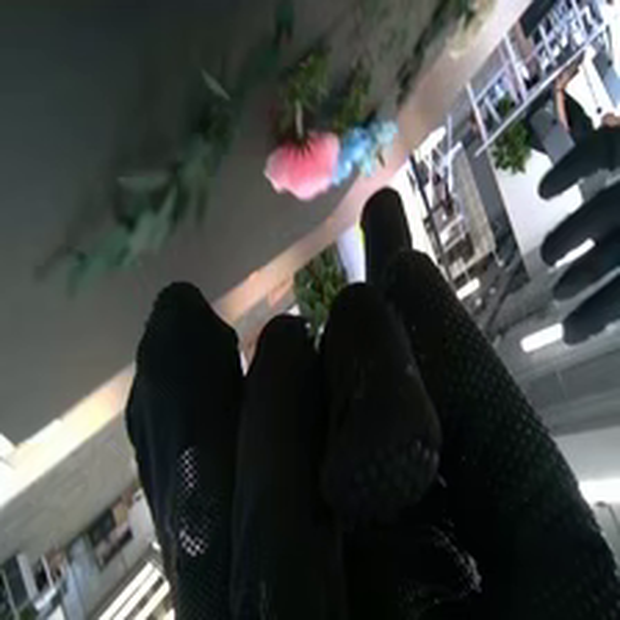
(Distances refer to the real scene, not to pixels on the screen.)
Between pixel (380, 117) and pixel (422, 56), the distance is 5.7 centimetres.
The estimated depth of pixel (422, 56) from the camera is 32.7 centimetres.
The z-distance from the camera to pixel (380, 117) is 36.4 centimetres.
